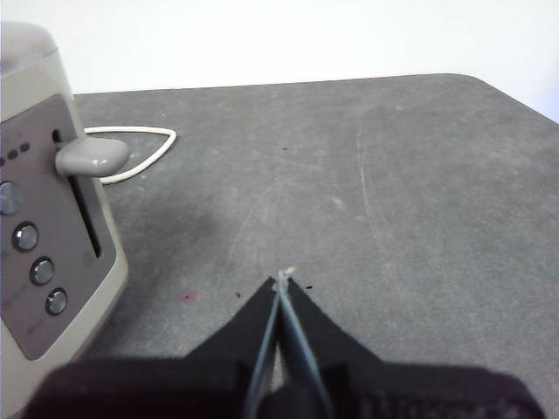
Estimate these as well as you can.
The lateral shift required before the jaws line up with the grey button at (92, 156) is 9.5 cm left.
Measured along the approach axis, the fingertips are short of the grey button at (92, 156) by 7.6 cm.
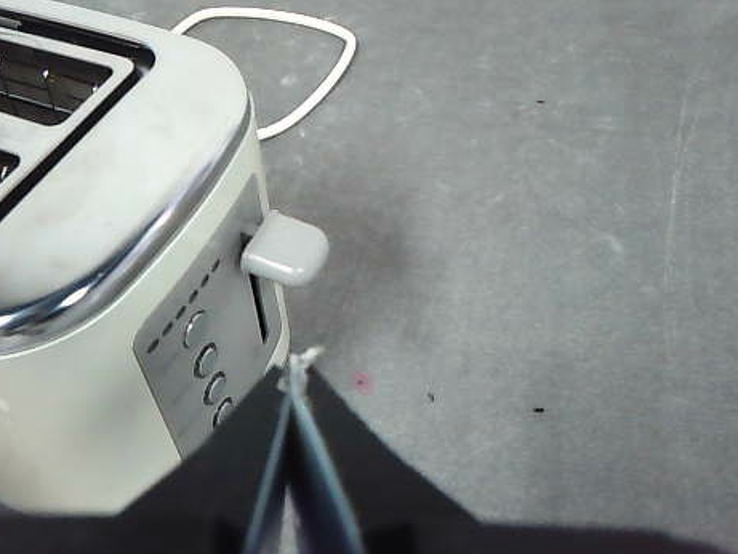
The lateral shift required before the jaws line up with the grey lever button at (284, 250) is 0.7 cm left.
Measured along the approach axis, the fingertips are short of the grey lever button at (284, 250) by 14.0 cm.
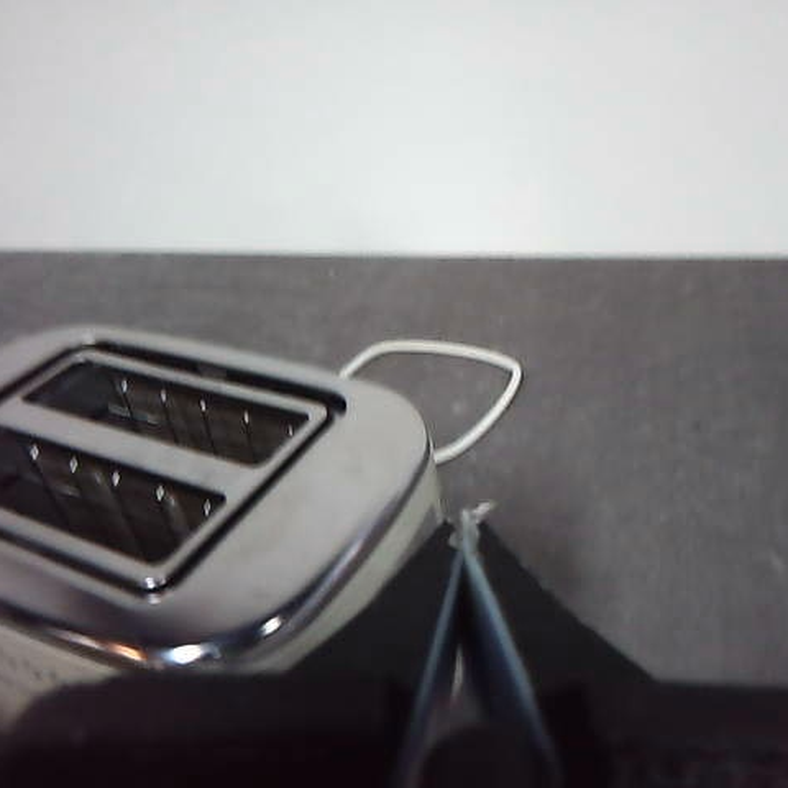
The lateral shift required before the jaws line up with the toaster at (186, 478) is 11.3 cm left.
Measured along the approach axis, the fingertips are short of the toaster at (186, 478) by 14.3 cm.
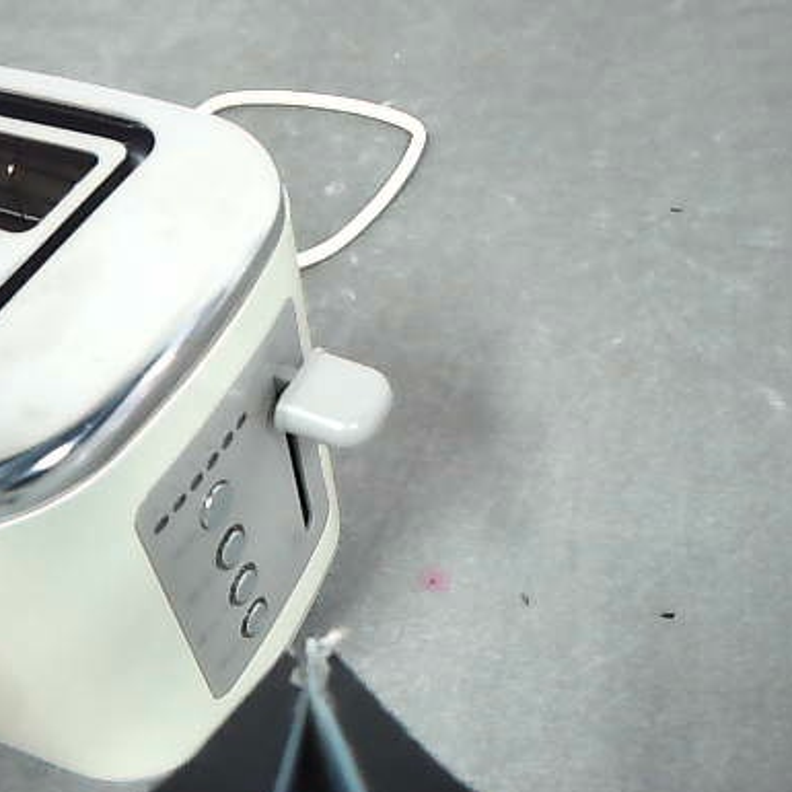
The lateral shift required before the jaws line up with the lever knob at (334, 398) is 0.3 cm right.
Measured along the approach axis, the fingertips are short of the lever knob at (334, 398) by 14.4 cm.
